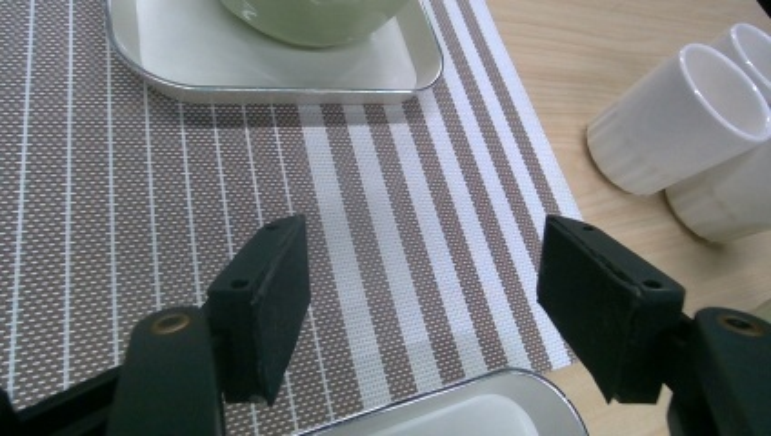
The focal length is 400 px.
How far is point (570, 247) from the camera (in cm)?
9.0
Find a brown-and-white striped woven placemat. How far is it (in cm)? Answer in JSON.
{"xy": [146, 178], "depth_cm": 15.1}
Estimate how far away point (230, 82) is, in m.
0.18
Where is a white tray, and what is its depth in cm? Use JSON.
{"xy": [193, 49], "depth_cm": 17.8}
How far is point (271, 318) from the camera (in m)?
0.07
